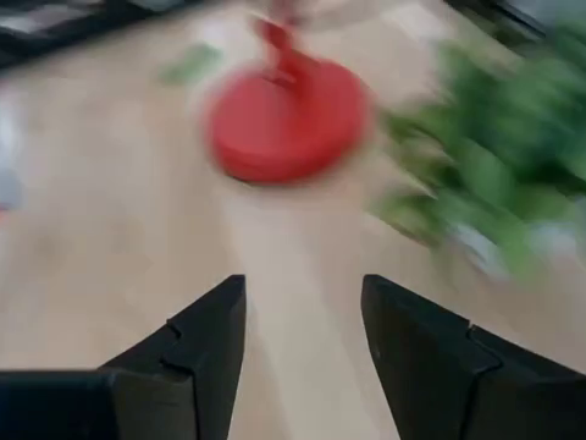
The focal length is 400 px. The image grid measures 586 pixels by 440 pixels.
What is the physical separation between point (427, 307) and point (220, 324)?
0.044 meters

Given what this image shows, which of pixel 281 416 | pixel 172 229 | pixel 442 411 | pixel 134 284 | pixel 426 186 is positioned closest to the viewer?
pixel 442 411

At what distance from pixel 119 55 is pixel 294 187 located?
1.087 ft

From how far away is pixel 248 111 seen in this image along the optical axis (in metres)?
0.337

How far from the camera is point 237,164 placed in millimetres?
317

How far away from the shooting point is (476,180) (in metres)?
0.165

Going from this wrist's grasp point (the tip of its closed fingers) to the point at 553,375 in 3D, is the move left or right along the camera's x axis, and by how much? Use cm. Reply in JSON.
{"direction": "right", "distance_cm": 3.5}

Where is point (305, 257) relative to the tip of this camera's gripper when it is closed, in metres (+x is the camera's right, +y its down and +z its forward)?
(0.006, 0.007, 0.169)

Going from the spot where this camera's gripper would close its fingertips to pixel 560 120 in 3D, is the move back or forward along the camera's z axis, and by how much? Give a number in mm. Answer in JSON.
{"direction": "forward", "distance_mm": 34}

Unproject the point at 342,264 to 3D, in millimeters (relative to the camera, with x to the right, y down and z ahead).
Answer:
(33, 30, 271)

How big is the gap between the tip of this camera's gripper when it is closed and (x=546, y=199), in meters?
0.108

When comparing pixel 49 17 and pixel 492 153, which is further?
pixel 49 17

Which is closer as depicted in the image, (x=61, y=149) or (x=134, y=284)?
(x=134, y=284)

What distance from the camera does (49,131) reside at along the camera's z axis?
1.345 ft

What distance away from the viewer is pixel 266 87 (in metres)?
0.351

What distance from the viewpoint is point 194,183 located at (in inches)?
13.18

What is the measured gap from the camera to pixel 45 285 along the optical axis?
0.957 ft

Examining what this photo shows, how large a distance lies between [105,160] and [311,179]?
0.669ft

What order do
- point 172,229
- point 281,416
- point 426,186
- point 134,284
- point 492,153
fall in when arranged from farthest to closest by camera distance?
1. point 172,229
2. point 134,284
3. point 281,416
4. point 426,186
5. point 492,153

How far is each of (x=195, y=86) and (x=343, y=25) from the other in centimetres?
17.9

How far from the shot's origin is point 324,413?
0.717 ft

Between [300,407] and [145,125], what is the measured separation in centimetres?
30.5

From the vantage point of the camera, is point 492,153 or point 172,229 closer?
point 492,153

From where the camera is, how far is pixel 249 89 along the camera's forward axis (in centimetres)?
35.4

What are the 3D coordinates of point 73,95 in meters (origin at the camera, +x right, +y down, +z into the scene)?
(-0.258, -0.146, 0.446)

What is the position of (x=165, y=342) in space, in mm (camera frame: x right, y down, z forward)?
(-22, 21, 66)

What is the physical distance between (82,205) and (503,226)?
12.69 inches
